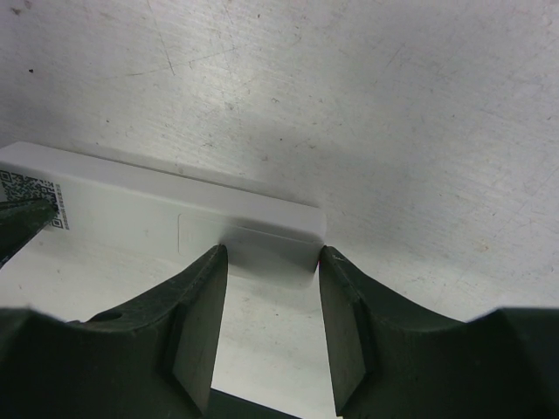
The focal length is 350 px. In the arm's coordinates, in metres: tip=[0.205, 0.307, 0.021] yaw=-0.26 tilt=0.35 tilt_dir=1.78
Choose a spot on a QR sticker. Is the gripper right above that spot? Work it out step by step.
QR sticker: at (20, 187)
Spot straight below the gripper: (270, 251)
Offset right in the image: about -0.109 m
Offset up in the image: about 0.024 m
Image right, in the arm's axes = (cos(yaw), sin(yaw)) = (cos(-0.26), sin(-0.26)) = (0.966, -0.257)
Image up, in the arm's axes = (-sin(yaw), cos(yaw)) = (0.257, 0.966)
Move = offset right * image right + offset up * image up = -0.109 * (0.966, -0.257) + 0.024 * (0.257, 0.966) = (-0.099, 0.051) m
Goal = tip + move = (0.205, 0.307) + (-0.099, 0.051) = (0.106, 0.358) m
Distance to move = sqrt((-0.099)^2 + 0.051^2) = 0.111 m
Lined up (within 0.02 m)? 0.111 >= 0.02, so no
